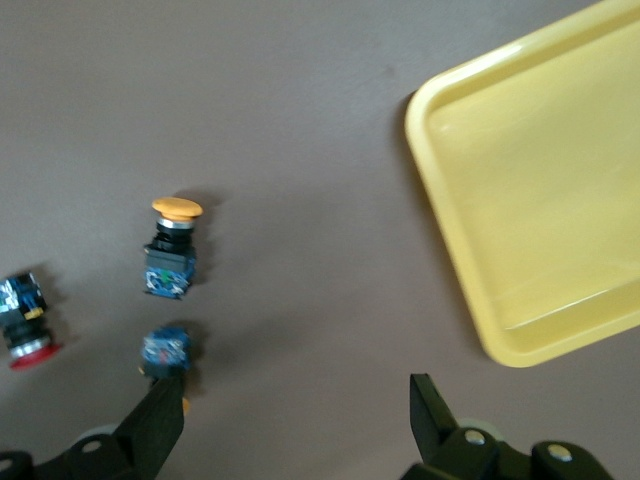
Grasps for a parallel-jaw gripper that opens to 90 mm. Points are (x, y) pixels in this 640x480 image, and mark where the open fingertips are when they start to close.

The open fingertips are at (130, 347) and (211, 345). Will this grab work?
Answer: Yes

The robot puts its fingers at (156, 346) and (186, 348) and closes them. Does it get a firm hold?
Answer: No

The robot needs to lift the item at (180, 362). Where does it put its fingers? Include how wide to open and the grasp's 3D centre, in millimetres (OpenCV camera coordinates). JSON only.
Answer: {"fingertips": [[139, 346], [203, 348]], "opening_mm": 59, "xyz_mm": [-139, 97, 354]}

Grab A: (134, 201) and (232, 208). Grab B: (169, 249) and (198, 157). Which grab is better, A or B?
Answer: A

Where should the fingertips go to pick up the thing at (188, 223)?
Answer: [[141, 237], [209, 252]]

